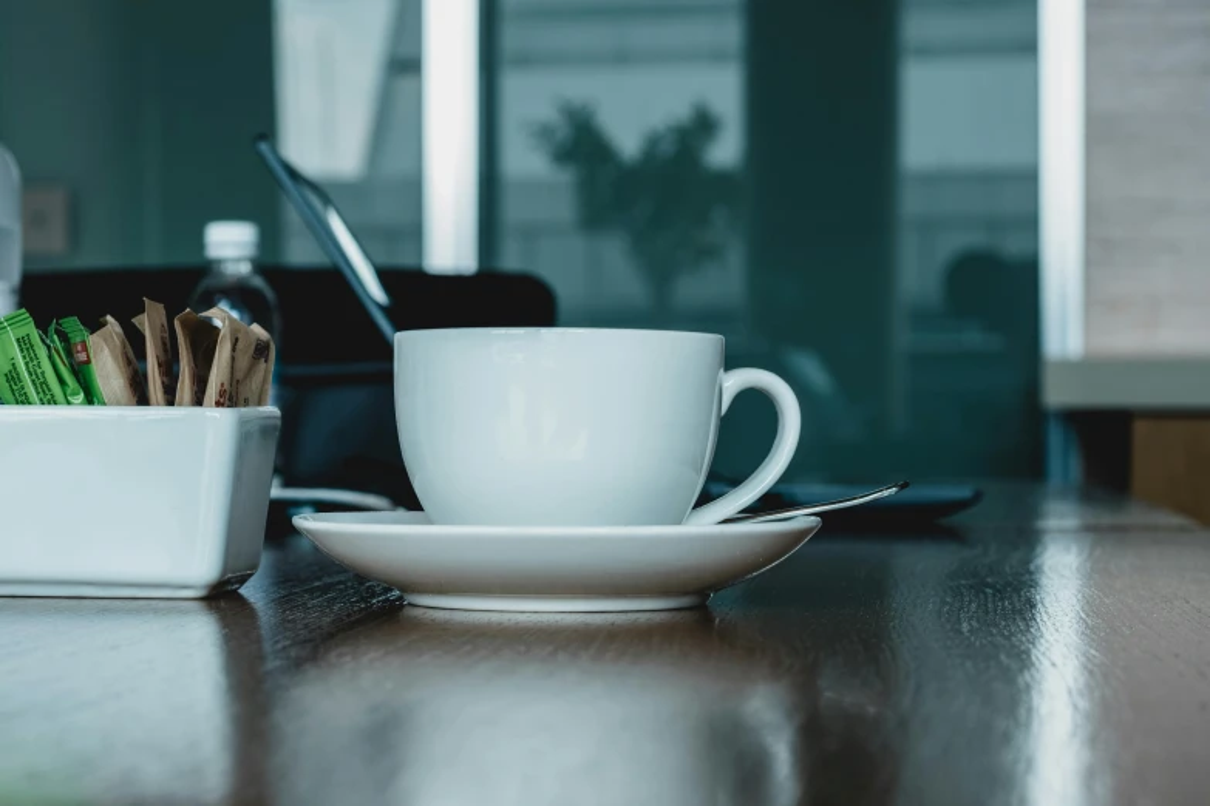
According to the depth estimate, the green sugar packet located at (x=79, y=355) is 70.1 centimeters from the camera.
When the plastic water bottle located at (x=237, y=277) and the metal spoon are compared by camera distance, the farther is the plastic water bottle.
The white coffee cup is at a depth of 67.0 centimeters.
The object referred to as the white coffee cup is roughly 11.7 centimeters long.
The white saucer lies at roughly 63.1 centimeters from the camera.
